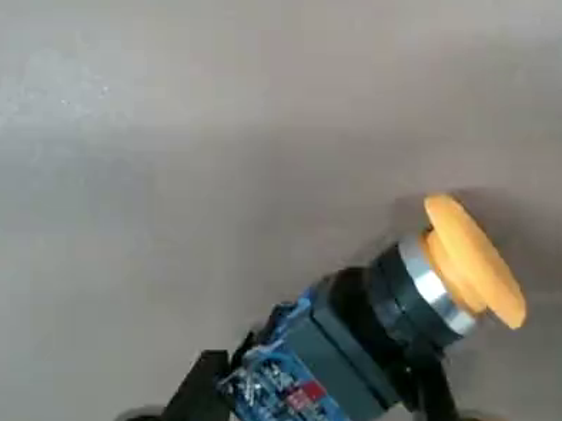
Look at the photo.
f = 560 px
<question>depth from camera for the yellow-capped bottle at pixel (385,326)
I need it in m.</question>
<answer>0.133m</answer>
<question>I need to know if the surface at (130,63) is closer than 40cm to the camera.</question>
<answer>yes</answer>
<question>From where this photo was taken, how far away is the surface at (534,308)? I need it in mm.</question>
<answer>153mm</answer>
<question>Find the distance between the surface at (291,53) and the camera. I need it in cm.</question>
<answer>15.0cm</answer>
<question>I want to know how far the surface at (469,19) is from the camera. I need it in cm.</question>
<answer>13.9cm</answer>
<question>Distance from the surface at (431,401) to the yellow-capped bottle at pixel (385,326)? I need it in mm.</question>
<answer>22mm</answer>
